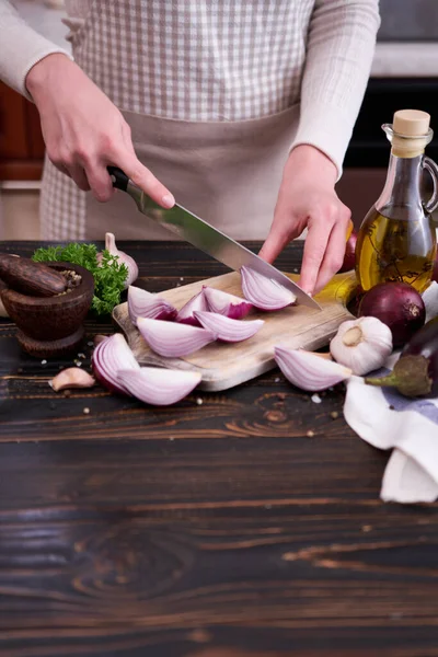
Before I do anything, I need to know how wide the whole red onion at (395,309) is.
around 59mm
Find the true width of the cork stopper at (411,133).
around 37mm
